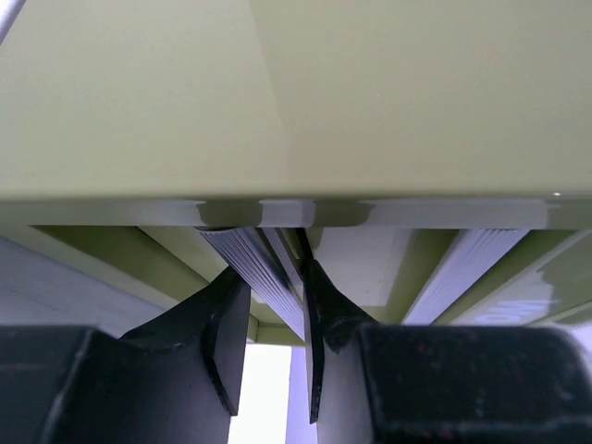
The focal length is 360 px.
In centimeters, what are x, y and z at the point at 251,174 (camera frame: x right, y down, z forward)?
(-0.8, -1.0, 7.4)

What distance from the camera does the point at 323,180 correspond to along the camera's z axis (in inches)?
2.80

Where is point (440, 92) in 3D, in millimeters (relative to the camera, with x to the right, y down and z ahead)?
(31, -27, 74)

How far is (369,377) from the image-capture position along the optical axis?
3.2cm

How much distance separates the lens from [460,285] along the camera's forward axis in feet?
0.39

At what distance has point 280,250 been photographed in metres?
0.11

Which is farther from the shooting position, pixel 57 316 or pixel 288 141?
pixel 57 316

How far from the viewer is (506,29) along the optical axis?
0.08 m

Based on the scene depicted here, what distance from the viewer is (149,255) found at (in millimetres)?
160

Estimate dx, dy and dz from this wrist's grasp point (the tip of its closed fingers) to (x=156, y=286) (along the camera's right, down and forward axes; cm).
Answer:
(-5.4, 1.0, 1.2)

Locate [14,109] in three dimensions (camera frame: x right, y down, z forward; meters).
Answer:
(-0.067, -0.028, 0.088)

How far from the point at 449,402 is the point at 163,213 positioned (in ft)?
0.23

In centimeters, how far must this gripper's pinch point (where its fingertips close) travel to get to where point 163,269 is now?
5.7

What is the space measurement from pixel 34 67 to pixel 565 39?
124 millimetres

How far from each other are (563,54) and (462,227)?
4.0 cm

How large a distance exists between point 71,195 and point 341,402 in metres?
0.07

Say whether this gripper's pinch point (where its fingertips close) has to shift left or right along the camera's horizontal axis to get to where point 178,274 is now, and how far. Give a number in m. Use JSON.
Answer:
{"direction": "left", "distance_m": 0.050}

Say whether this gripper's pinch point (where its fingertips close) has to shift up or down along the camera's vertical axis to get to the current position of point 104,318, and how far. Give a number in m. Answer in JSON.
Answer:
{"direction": "down", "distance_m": 0.021}

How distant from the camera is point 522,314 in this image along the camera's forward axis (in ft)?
0.45

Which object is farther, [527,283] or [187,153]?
[527,283]

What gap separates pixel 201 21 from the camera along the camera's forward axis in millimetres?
92

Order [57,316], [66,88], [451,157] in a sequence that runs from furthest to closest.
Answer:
[57,316] → [66,88] → [451,157]

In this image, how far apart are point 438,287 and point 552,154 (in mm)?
66

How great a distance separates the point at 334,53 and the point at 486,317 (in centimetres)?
12.1

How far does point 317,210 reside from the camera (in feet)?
0.25

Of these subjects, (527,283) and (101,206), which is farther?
(527,283)

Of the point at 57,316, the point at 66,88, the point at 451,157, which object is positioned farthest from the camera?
the point at 57,316
